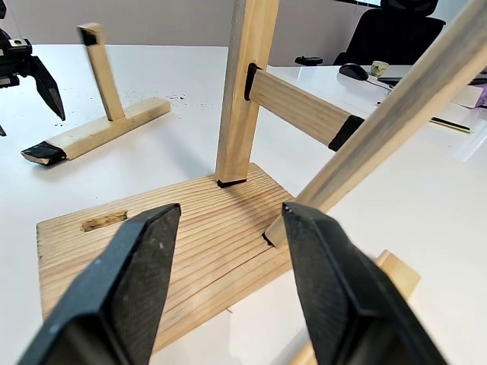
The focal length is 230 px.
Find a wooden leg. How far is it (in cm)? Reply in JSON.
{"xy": [455, 57], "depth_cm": 9.4}
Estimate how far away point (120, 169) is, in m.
0.281
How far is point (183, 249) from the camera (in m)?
0.189
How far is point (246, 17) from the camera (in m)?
0.177
